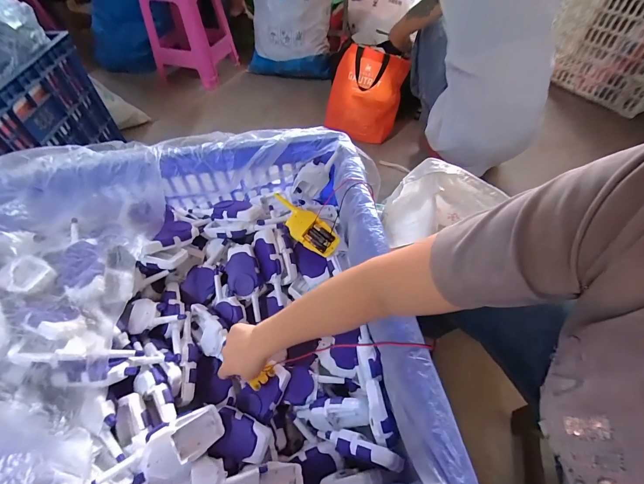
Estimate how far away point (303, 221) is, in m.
0.610
